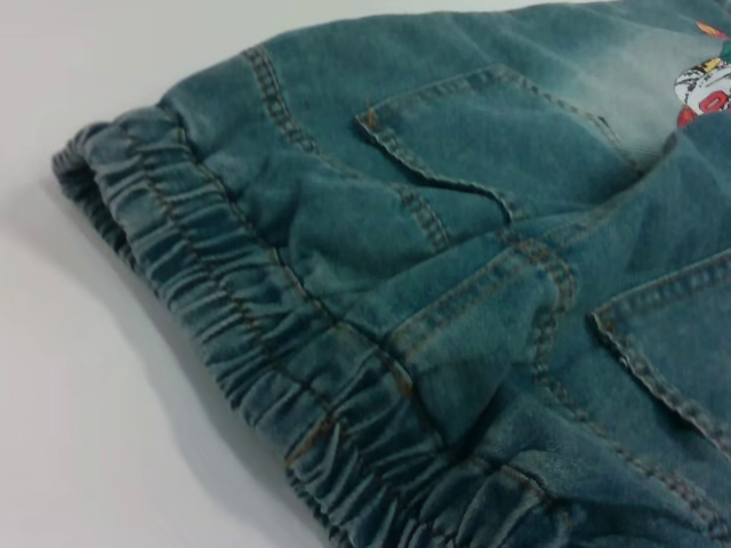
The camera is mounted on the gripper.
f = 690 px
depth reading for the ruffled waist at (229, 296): 222 mm
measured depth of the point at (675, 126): 386 mm
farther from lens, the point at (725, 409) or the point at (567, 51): The point at (567, 51)
